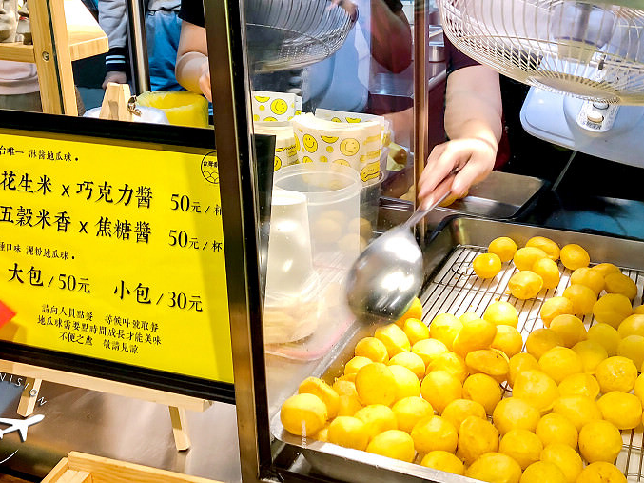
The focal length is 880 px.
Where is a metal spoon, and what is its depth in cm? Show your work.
Pixel: (389, 271)
Endpoints: (362, 317), (454, 172)
Size in pixels = √((454 − 362)² + (317 − 172)²) = 172 px
True size ≈ 19.3 cm
Depth = focal length × true size / size in pixels = 880 × 19.3 / 172 = 98.7 cm
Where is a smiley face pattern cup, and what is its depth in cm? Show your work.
Pixel: (341, 144)
Endpoints: (294, 130), (380, 154)
Size in pixels = √((380 − 294)² + (154 − 130)²) = 89 px
True size ≈ 9.7 cm
Depth = focal length × true size / size in pixels = 880 × 9.7 / 89 = 95.9 cm
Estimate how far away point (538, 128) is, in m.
1.02
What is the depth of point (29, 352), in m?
0.92
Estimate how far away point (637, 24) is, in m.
0.74
